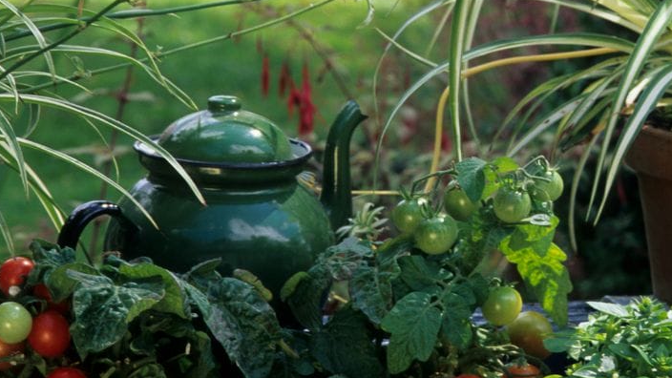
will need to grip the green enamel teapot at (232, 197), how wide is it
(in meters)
0.2 m
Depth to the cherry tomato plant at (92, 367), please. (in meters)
1.5 m
